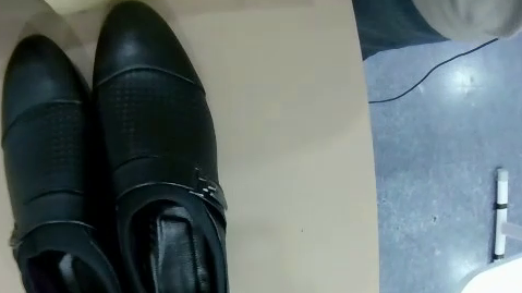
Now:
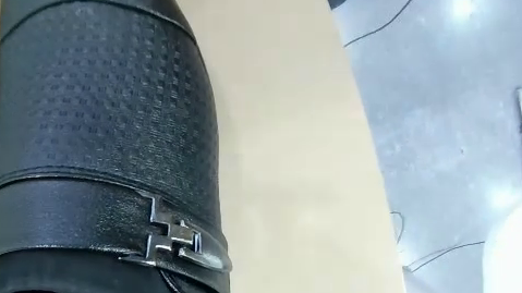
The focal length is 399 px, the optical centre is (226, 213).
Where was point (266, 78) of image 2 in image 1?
[306, 136]
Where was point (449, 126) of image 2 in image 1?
[427, 194]
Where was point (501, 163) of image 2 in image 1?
[470, 235]
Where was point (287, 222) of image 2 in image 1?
[298, 254]
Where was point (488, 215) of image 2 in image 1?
[449, 281]
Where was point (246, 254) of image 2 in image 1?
[261, 274]
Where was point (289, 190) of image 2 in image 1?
[305, 228]
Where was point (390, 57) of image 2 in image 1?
[385, 120]
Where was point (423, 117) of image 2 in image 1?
[404, 181]
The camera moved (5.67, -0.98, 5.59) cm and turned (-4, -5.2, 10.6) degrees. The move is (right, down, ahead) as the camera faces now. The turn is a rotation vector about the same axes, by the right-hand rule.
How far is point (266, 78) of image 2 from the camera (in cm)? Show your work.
In image 1: (306, 136)
Lens distortion: too large to triangulate
Depth ≈ 27.5 cm
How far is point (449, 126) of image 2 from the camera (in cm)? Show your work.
In image 1: (427, 194)
Lens distortion: too large to triangulate
Depth ≈ 120.6 cm
